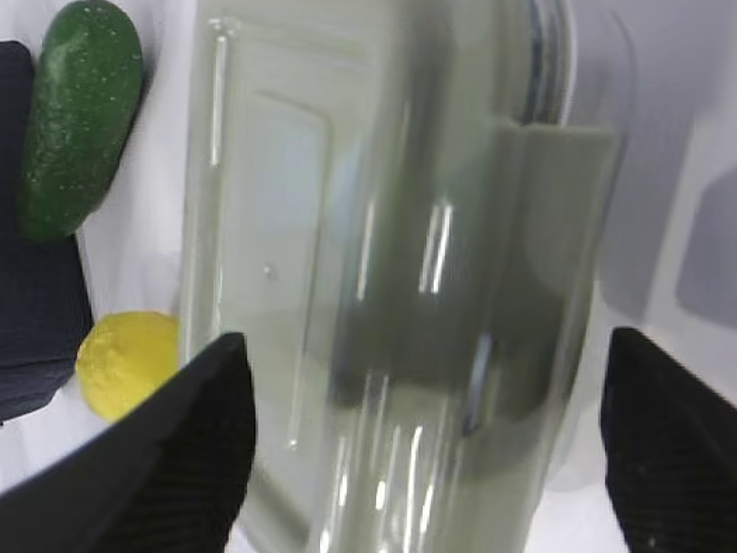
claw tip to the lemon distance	20.2 cm
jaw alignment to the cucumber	left by 14.1 cm / up by 0.8 cm
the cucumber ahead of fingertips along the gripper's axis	20.5 cm
